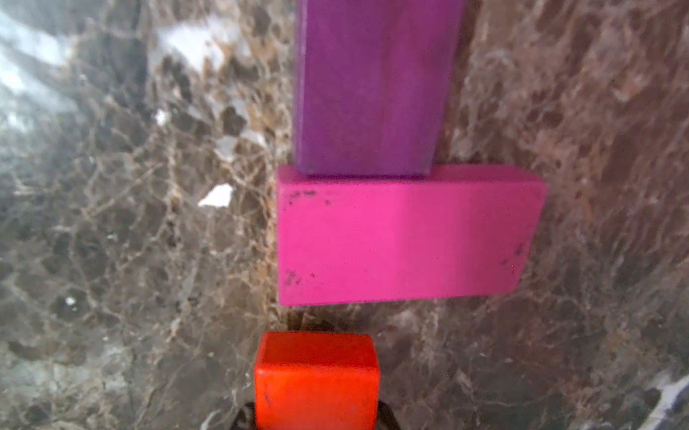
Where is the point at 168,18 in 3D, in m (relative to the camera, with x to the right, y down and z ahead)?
(-0.035, -0.036, 0.064)

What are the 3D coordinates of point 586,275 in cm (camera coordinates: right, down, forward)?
(7.7, 1.8, 11.6)

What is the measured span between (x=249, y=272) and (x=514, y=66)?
8.0 centimetres

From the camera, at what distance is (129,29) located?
0.063 m

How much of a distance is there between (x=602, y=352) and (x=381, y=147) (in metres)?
0.124

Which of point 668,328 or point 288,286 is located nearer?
point 288,286

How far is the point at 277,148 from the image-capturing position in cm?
7.8

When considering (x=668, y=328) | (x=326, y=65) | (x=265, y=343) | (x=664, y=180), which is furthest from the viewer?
(x=668, y=328)

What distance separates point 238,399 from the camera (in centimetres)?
10.5

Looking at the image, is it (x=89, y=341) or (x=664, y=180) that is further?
(x=664, y=180)

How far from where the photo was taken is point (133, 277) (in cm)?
8.1

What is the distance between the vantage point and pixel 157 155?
7.2cm

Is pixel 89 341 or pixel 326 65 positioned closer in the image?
pixel 326 65

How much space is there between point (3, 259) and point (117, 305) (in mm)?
27

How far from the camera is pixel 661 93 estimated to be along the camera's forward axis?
0.096 metres

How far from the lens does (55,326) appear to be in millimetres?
81

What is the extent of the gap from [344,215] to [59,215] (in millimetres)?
66

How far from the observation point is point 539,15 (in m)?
0.081

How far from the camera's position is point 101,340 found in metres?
0.086

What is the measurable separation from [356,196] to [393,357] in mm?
64

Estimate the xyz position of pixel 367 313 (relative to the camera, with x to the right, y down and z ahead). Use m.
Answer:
(0.006, 0.028, 0.102)

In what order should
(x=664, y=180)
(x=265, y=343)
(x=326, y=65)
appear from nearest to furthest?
(x=326, y=65) → (x=265, y=343) → (x=664, y=180)
